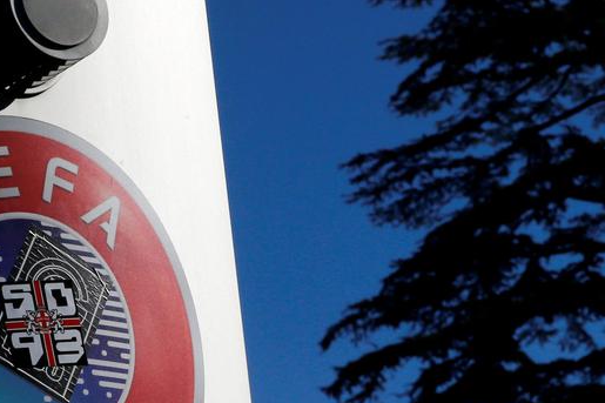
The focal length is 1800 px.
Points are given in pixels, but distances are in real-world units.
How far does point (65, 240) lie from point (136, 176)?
0.30 meters

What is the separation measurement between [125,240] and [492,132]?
11.9 metres

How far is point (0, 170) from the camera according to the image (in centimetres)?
419

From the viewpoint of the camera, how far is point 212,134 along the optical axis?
15.6 ft

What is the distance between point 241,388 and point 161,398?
351mm

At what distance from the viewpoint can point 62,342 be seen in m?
4.12

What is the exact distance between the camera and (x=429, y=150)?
16106mm

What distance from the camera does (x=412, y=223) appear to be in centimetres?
1622

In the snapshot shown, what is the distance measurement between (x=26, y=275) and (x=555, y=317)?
37.1 feet

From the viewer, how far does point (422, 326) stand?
15.5 m

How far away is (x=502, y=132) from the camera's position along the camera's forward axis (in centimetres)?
1600

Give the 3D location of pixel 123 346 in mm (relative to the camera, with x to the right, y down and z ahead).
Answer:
(-418, 339, 4249)

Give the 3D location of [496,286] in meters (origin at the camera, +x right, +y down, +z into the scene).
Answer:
(1.65, 0.72, 15.29)

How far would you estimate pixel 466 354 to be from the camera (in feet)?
49.2

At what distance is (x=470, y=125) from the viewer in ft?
52.7

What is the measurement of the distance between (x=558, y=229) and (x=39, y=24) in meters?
11.7

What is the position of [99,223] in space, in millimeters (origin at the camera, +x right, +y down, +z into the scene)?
(-481, 53, 4298)
